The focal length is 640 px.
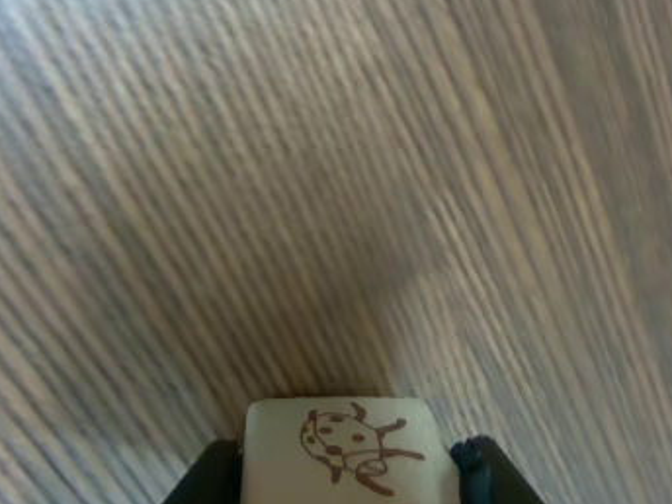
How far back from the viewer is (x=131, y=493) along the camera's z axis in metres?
0.102

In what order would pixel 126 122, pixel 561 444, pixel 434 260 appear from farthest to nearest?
pixel 561 444, pixel 434 260, pixel 126 122

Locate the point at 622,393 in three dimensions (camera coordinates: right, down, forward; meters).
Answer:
(0.060, 0.030, 0.131)

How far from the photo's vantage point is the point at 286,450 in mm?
90

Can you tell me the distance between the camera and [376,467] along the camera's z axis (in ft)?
0.285

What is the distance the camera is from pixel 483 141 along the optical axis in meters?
0.105

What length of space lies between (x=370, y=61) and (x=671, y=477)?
0.118 m

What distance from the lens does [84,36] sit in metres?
0.083

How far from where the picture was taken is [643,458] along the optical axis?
13.8 centimetres

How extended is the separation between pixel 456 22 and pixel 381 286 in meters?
0.044

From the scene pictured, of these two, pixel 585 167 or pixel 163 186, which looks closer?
pixel 163 186

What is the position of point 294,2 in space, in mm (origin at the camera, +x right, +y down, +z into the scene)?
(-6, -35, 90)

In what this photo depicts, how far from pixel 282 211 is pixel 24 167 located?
0.036 meters

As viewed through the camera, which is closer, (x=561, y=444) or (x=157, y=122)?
(x=157, y=122)

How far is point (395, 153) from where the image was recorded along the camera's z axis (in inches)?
3.98

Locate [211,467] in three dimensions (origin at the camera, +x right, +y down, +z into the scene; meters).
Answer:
(-0.016, 0.028, 0.083)

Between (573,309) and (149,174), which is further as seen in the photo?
(573,309)

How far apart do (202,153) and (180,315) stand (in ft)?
0.081

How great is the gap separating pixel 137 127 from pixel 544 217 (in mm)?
70

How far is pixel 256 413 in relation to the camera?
0.099 meters

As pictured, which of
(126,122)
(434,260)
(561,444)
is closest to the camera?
(126,122)

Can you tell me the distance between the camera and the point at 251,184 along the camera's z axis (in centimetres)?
9.5
